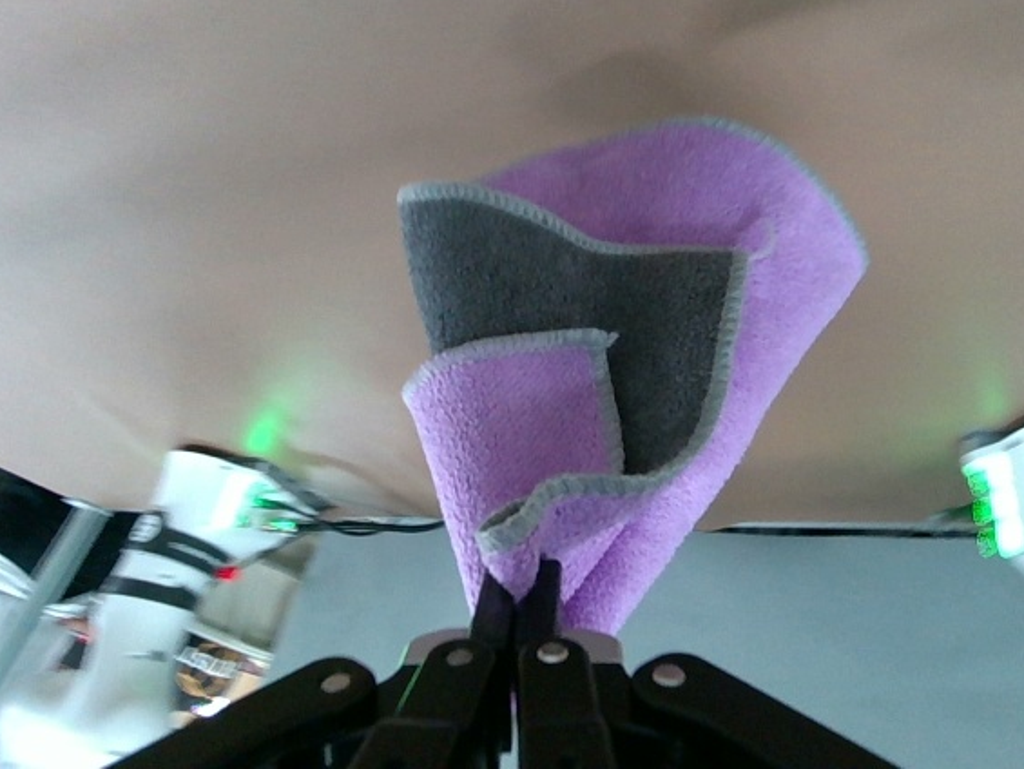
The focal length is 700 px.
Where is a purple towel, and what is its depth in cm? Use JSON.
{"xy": [705, 207], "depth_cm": 19.4}
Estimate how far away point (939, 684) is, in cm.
72.4
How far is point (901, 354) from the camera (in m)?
0.496
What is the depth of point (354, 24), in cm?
36.8
